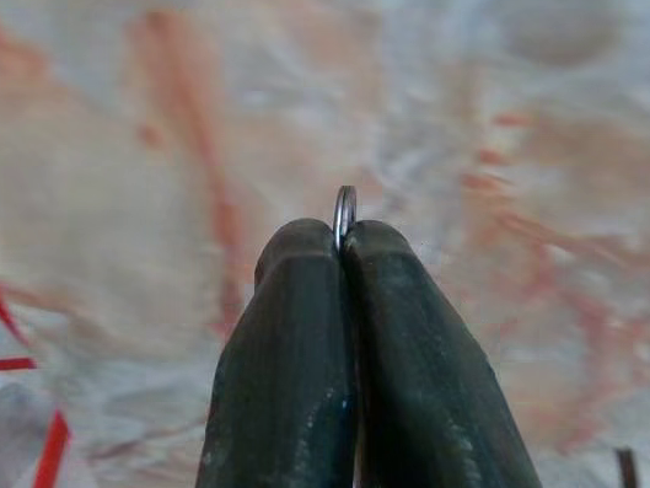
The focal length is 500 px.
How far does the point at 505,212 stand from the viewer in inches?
12.32

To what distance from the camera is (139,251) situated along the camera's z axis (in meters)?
0.276

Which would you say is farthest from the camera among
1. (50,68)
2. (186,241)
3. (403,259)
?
(186,241)

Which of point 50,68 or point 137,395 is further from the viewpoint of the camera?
point 137,395

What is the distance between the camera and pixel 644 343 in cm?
46.8

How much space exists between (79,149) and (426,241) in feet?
0.672

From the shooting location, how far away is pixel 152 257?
0.920 feet

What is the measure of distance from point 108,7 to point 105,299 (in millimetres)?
172

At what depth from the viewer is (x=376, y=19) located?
0.707 feet

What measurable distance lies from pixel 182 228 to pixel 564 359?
14.41 inches

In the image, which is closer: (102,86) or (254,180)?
(102,86)

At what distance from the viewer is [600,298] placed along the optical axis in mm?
401

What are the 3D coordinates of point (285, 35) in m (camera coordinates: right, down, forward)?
(-0.017, -0.091, 0.212)

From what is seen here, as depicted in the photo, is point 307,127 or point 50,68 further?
point 307,127

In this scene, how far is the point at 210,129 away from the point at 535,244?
229 mm

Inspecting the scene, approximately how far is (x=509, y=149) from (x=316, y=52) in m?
0.127

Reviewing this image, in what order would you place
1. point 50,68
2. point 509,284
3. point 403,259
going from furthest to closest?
1. point 509,284
2. point 50,68
3. point 403,259

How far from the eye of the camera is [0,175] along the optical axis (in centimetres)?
22.9

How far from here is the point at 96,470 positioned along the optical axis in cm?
43.6

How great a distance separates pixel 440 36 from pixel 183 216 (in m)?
0.158

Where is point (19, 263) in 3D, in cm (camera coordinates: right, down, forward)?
(-16.8, 1.1, 26.6)

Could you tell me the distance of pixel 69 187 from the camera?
24.0cm

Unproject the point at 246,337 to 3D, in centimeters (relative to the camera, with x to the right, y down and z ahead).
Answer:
(-1.0, 1.2, 6.4)
